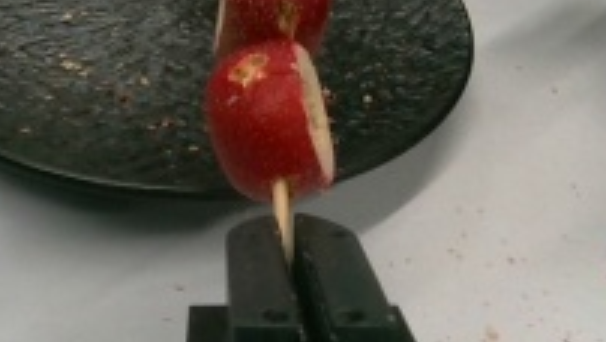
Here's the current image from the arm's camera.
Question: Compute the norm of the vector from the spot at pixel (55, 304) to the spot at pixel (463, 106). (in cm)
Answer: approximately 16.3 centimeters

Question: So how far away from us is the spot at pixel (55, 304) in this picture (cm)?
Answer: approximately 15.8 centimeters

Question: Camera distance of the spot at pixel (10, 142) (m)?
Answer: approximately 0.166 meters

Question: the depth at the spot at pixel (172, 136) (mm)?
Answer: approximately 191 millimeters

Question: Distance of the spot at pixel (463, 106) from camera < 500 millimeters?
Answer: yes

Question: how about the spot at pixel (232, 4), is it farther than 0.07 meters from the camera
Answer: yes

